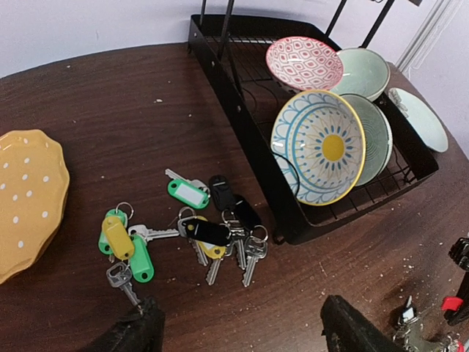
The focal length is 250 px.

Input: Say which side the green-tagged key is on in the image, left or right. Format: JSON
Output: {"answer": "left"}
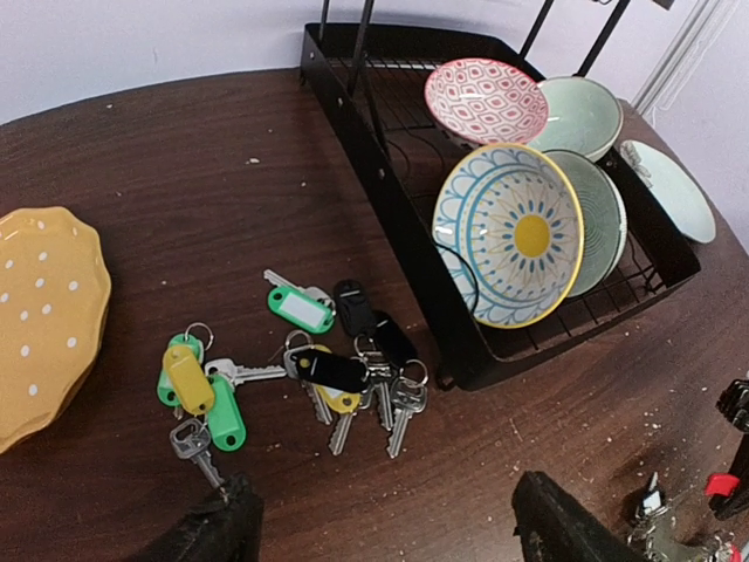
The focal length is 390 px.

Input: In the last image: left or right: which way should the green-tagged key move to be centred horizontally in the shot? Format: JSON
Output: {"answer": "right"}
